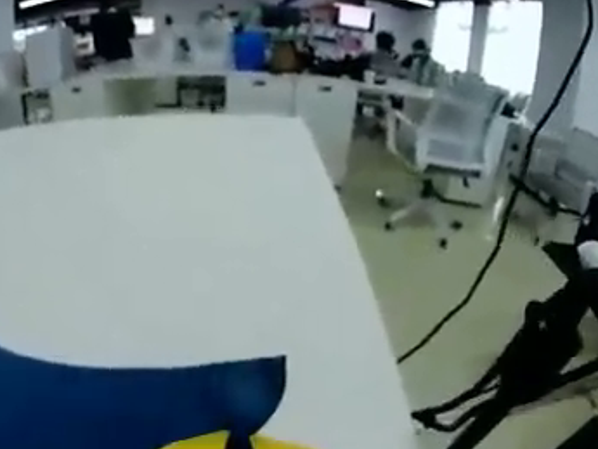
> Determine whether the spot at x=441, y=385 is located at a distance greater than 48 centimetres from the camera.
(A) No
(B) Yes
B
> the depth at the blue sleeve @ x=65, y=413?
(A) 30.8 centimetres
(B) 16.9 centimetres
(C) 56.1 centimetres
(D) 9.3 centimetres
B
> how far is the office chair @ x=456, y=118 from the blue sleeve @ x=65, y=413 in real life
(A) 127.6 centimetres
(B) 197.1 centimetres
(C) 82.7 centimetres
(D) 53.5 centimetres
B
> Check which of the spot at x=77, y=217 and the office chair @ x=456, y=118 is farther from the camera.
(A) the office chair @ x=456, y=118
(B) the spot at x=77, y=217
A
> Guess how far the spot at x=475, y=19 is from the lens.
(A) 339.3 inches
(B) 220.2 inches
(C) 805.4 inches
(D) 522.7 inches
B
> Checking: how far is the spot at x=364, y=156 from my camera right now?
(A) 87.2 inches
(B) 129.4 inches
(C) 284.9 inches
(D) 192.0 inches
B
